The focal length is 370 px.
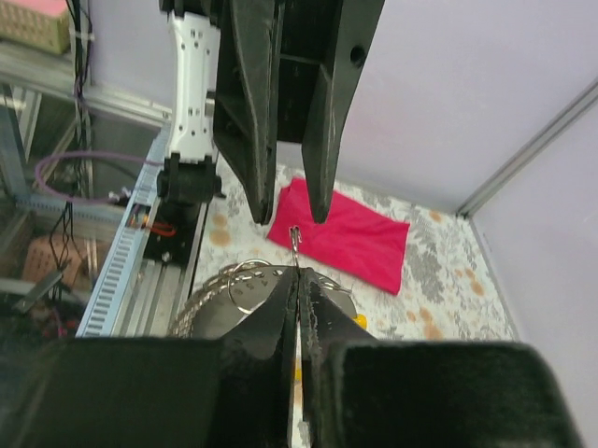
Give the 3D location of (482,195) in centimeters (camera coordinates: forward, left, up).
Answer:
(101.2, -50.2, 9.1)

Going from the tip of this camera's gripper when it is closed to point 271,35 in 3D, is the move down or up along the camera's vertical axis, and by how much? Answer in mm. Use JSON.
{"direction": "up", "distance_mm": 103}

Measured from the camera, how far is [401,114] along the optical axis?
83.7cm

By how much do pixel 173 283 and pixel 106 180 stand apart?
258 mm

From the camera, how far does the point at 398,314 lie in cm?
71.2

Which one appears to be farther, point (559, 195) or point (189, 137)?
point (559, 195)

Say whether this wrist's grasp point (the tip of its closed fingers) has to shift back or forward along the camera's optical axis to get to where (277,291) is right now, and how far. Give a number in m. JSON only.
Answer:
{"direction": "back", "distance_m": 0.038}

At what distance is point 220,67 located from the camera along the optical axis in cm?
18.4

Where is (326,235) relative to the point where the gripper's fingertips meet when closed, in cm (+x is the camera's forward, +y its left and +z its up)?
(58.7, -4.9, 0.4)

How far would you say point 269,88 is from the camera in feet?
0.523

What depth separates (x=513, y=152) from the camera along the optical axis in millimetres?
922

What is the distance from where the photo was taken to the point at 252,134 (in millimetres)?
159

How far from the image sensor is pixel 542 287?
2.646ft

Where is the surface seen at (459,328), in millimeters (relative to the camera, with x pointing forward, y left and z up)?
(752, -325, -207)

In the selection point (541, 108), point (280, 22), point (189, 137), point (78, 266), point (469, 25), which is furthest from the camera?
point (541, 108)

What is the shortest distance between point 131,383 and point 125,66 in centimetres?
86.2

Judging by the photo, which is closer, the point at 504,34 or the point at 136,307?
the point at 136,307

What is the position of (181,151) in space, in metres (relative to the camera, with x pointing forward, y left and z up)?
(0.518, 0.171, 0.109)

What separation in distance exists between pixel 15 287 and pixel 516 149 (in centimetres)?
128.2

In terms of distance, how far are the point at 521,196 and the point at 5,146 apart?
1.207 m

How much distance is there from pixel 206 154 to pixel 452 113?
59.3 cm

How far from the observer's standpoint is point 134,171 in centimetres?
68.0

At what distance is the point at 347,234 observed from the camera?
2.514 feet

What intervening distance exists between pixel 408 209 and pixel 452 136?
205mm

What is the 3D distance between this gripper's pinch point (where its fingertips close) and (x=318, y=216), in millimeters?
30

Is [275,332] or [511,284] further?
[511,284]

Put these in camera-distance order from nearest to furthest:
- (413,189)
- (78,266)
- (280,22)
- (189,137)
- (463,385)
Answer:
1. (463,385)
2. (280,22)
3. (189,137)
4. (78,266)
5. (413,189)
